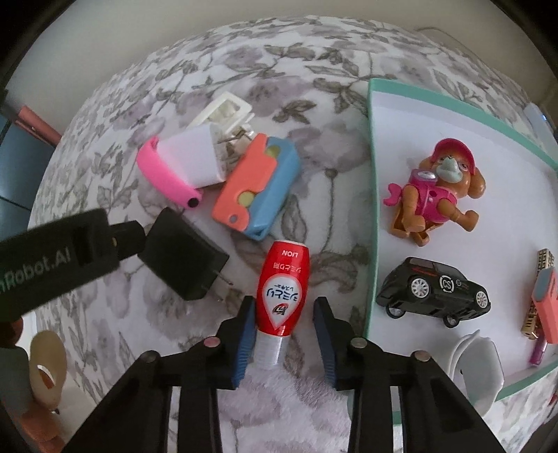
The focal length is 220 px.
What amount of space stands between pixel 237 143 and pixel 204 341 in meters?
0.14

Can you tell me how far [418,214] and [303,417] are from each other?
0.15m

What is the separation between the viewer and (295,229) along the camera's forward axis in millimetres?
138

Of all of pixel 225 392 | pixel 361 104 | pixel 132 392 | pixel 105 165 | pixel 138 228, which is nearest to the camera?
pixel 132 392

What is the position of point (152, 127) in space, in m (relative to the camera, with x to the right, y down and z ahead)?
(-0.155, -0.141, 0.193)

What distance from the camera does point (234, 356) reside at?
7.3cm

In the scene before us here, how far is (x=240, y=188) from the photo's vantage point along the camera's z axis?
12.8cm

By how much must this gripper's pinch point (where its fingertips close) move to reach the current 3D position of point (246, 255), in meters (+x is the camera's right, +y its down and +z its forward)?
(-0.025, -0.030, 0.011)

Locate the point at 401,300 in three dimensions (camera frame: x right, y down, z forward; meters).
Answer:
(0.058, 0.027, 0.092)

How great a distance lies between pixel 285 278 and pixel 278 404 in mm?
89

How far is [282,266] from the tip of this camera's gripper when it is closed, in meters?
0.03

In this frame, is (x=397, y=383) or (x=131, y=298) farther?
(x=131, y=298)

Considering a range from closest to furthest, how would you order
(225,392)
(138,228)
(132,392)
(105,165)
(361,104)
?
1. (132,392)
2. (138,228)
3. (225,392)
4. (361,104)
5. (105,165)

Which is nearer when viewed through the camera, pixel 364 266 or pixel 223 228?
pixel 364 266

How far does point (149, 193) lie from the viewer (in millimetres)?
169

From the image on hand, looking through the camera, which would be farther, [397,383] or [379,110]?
[379,110]

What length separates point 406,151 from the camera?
130mm

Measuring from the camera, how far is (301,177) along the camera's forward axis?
0.14 meters

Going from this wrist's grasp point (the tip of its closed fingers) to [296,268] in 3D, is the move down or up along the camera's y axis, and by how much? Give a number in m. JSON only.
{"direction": "up", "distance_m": 0.024}

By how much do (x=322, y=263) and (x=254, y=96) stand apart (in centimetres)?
15.8

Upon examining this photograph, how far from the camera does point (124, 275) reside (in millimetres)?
157

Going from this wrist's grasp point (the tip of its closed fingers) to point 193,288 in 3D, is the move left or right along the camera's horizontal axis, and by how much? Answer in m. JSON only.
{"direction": "left", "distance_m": 0.054}

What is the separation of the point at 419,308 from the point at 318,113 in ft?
0.52

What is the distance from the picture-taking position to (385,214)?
4.93 inches

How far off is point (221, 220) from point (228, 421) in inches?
5.76

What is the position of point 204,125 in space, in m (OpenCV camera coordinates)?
(-0.049, -0.075, 0.113)

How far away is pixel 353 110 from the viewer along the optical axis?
5.81 inches
